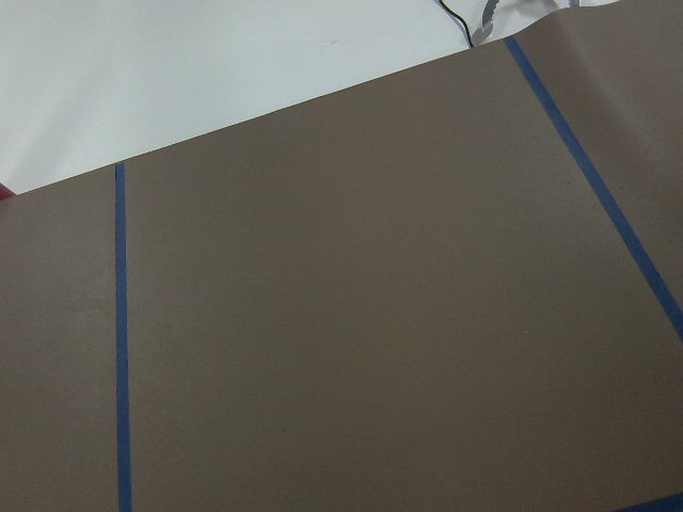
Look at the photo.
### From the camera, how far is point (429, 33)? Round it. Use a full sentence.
From where the picture was taken, point (429, 33) is about 65 centimetres away.

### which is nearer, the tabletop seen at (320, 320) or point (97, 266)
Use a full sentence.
Between the tabletop seen at (320, 320) and point (97, 266), the lens is nearest to the tabletop seen at (320, 320).

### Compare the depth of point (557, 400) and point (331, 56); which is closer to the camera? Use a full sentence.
Comparing point (557, 400) with point (331, 56), the nearer to the camera is point (557, 400).

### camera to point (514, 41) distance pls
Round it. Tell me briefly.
In camera coordinates, point (514, 41) has a depth of 47 centimetres.

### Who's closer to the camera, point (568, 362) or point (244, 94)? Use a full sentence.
Between point (568, 362) and point (244, 94), the one closer to the camera is point (568, 362).

